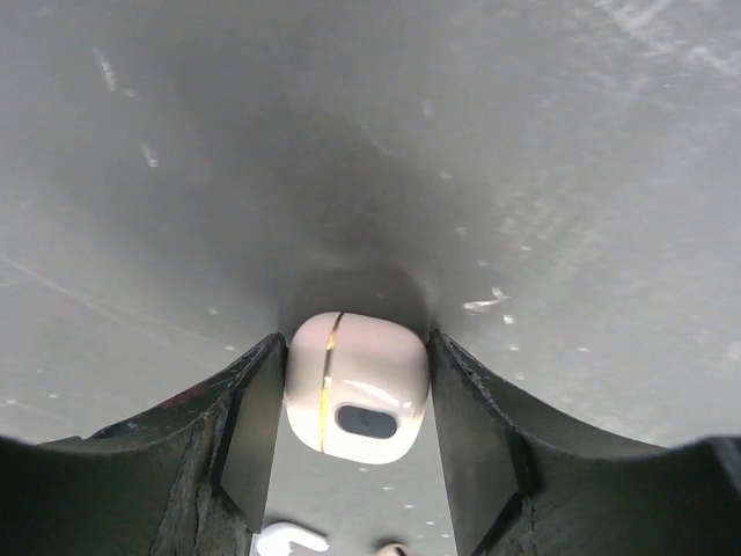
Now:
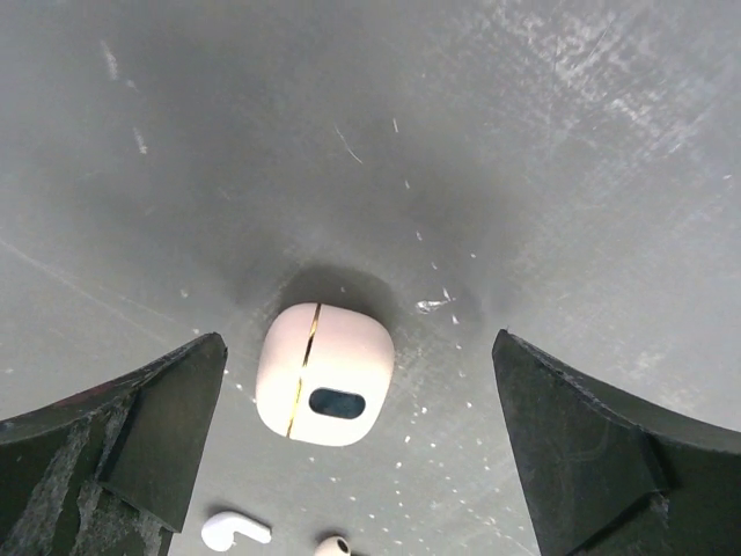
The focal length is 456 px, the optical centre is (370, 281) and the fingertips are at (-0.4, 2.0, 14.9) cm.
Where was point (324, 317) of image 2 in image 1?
[345, 328]
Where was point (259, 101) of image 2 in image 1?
[270, 96]
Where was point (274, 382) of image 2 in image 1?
[305, 401]
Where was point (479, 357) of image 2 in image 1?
[538, 358]
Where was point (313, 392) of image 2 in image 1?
[338, 408]
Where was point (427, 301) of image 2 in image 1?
[475, 302]
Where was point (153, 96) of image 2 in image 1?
[156, 105]
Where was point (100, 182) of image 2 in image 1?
[114, 202]
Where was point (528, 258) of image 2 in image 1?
[591, 246]
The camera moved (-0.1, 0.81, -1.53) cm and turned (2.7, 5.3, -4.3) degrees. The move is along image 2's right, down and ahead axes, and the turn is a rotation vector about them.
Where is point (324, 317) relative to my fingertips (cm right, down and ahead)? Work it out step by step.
In image 1: (345, 328)
Lens distortion: small
Without the rotation = (345, 328) rotated by (-2.7, -5.3, 4.3) degrees = (298, 347)
Disparity in y = 347 - 317 = 30 px
Pixels from centre = 347 - 281 = 66 px
Depth = (focal length * move down - pixels from centre * move ahead) / disparity = (456 * 0.81 - 66 * (-1.53)) / 30 = (369.36 - (-100.98)) / 30 = 470.34 / 30 = 15.7 cm
Right of the camera = (x - centre x) * depth / focal length = (324 - 370) * 15.7 / 456 = -1.6 cm
Down from the camera = (y - centre y) * depth / focal length = (317 - 281) * 15.7 / 456 = 1.2 cm
From the fingertips = (right, down, depth) - fingertips = (-1.6, 1.2, 15.7) - (-0.4, 2.0, 14.9) = (-1.2, -0.8, 0.8) cm
Between the fingers? maybe
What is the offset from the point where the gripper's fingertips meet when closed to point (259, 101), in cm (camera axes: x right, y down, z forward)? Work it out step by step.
In image 1: (270, 96)
Lens distortion: small
Without the rotation = (270, 96) rotated by (-2.7, -5.3, 4.3) degrees = (241, 108)
Disparity in x = 241 - 259 = -18 px
Pixels from centre = 241 - 370 = -129 px
Depth = (focal length * move right - pixels from centre * move ahead) / disparity = (456 * (-0.1) - (-129) * (-1.53)) / (-18) = (-45.6 - 197.37) / (-18) = -242.97 / (-18) = 13.5 cm
Right of the camera = (x - centre x) * depth / focal length = (259 - 370) * 13.5 / 456 = -3.3 cm
Down from the camera = (y - centre y) * depth / focal length = (101 - 281) * 13.5 / 456 = -5.3 cm
From the fingertips = (right, down, depth) - fingertips = (-3.3, -5.3, 13.5) - (-0.4, 2.0, 14.9) = (-2.9, -7.3, -1.4) cm
Between the fingers? no
